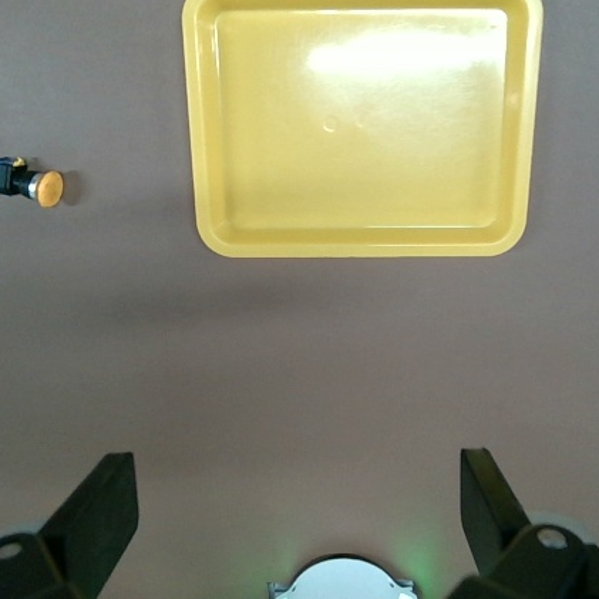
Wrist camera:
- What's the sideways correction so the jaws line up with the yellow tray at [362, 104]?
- right 0.042 m
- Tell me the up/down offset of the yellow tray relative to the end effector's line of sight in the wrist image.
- up 0.169 m
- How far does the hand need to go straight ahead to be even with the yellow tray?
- 0.407 m
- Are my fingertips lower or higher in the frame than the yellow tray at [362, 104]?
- lower
